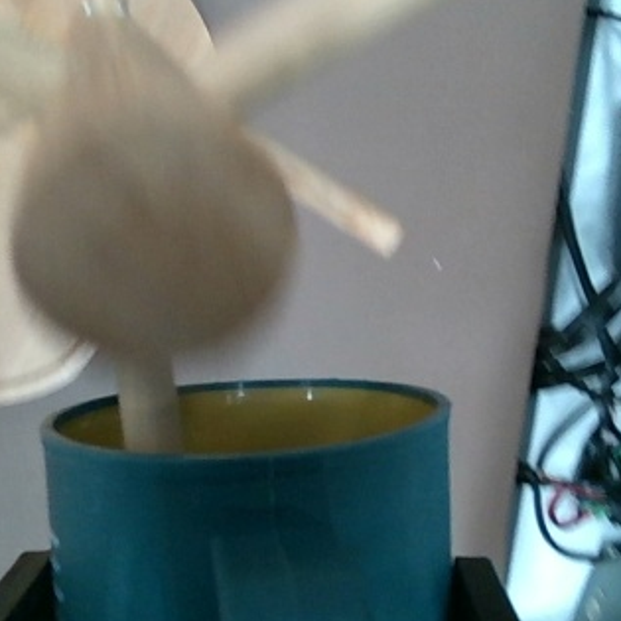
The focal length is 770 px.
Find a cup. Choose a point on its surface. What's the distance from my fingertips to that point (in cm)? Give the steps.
Where the fingertips would meet: at (255, 609), depth ≈ 16.4 cm
Cup: at (251, 578), depth ≈ 10.6 cm
Ahead = object depth − fingertip depth = 10.6 − 16.4 = -5.8 cm
Right of the fingertips ≈ 0.3 cm
Down from the fingertips ≈ -2.6 cm
Straight-line distance = √(ahead² + right² + down²) = √((-5.8)² + 0.3² + (-2.6)²) = 6.4 cm
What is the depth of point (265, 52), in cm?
9.5
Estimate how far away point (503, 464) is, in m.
0.481
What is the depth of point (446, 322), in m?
0.427
